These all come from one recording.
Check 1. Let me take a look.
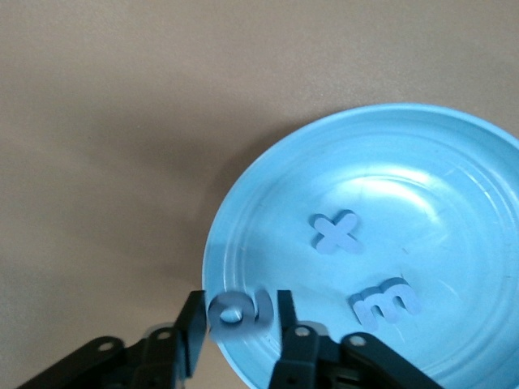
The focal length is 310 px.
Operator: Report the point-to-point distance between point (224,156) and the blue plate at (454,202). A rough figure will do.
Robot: approximately 5 inches
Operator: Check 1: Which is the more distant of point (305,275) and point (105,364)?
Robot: point (305,275)
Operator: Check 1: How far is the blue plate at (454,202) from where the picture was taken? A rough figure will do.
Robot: approximately 7 inches
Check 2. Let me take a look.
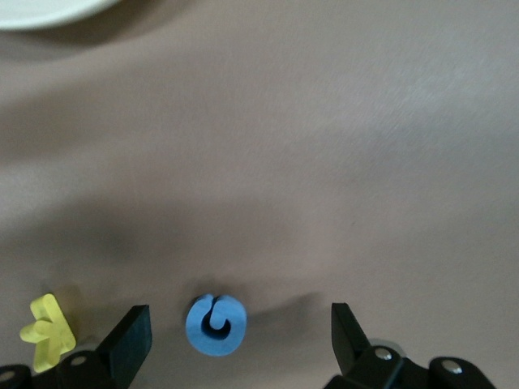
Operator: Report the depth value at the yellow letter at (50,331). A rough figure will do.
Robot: approximately 6 inches
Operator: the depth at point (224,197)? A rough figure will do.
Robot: approximately 6 inches
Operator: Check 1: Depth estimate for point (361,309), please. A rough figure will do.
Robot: approximately 7 inches
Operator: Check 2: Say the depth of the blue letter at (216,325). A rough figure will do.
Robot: approximately 6 inches
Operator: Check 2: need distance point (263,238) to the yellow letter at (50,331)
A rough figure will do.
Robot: approximately 5 inches
